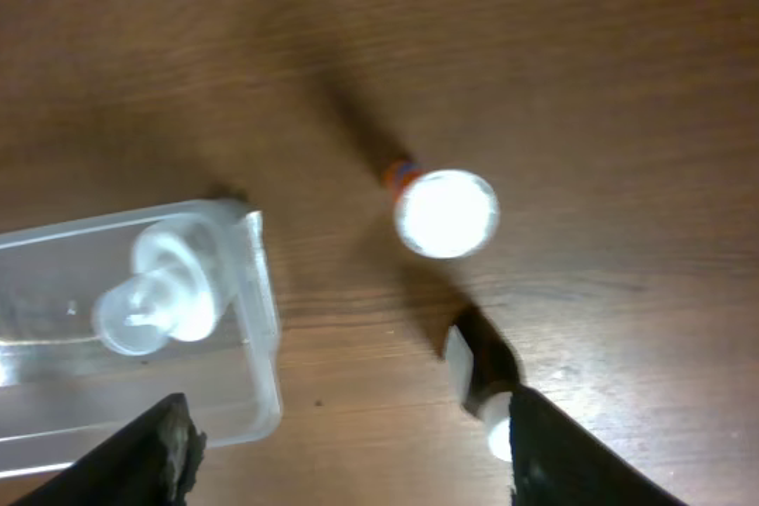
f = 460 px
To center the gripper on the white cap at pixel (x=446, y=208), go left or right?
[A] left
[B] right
B

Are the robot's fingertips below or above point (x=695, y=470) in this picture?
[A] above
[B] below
A

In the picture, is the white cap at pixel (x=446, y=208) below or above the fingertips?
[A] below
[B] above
B

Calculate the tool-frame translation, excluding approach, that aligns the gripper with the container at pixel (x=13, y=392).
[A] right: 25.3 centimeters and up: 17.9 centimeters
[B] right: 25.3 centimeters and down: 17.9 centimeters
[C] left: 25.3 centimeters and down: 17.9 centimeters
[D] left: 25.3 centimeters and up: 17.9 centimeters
C

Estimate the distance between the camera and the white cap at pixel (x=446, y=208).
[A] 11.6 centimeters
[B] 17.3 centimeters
B

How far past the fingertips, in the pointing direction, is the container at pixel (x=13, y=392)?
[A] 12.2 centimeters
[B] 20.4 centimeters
B

